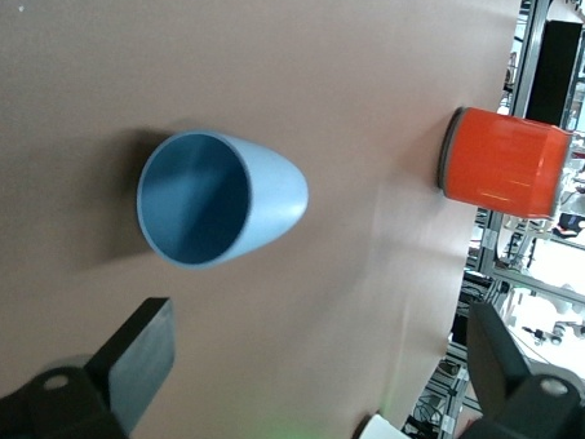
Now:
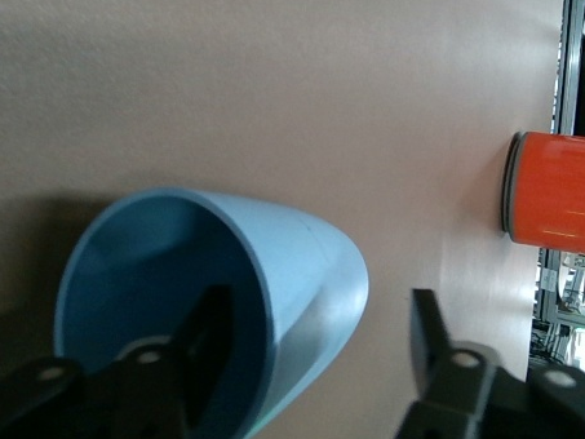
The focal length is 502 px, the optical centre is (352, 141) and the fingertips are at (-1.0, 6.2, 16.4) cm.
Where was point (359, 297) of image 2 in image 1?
[296, 208]
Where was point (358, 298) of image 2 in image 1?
[295, 209]
